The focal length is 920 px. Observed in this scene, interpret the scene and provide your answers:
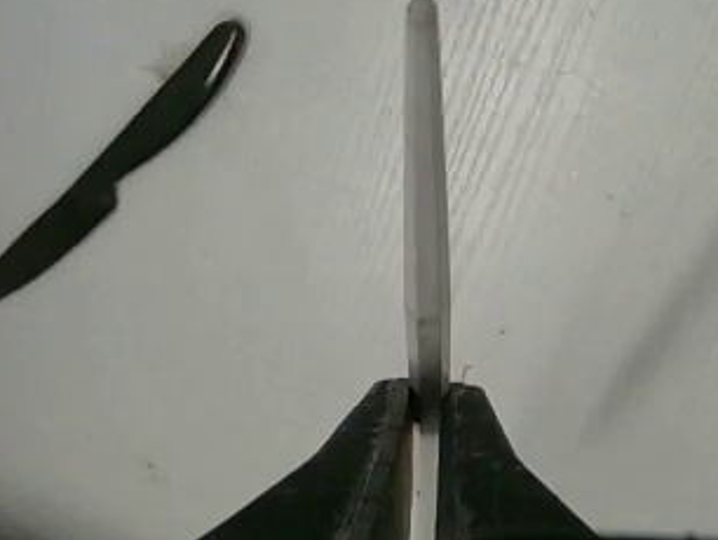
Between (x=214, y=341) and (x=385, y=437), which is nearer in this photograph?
(x=385, y=437)

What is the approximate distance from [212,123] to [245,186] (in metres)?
0.026

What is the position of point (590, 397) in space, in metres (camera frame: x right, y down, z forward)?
(0.084, 0.046, 0.324)

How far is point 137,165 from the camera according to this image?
374mm

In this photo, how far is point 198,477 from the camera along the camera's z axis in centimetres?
43.2

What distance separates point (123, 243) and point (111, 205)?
0.055ft

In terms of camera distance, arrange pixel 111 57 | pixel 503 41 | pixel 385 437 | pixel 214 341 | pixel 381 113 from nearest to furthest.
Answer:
1. pixel 385 437
2. pixel 503 41
3. pixel 381 113
4. pixel 111 57
5. pixel 214 341

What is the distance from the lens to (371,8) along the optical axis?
0.306m

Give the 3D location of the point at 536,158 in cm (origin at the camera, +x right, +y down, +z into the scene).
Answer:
(5.9, -3.7, 30.0)

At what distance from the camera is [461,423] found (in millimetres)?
120

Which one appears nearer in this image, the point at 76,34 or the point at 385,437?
the point at 385,437

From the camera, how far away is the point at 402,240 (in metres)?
0.335

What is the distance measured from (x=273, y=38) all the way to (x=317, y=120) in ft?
0.105

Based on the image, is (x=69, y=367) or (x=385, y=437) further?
(x=69, y=367)

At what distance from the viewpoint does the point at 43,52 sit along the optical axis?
0.375m

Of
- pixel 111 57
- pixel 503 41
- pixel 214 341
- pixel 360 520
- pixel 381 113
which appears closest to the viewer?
pixel 360 520

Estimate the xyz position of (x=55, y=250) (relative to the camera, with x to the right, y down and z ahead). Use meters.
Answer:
(-0.130, -0.008, 0.412)

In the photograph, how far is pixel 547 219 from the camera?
30.6 centimetres

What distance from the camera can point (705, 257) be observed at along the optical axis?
286 mm

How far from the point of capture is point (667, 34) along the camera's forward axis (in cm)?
26.6

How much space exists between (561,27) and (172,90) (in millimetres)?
149

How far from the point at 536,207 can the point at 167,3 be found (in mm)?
152

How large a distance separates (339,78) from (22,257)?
0.183m
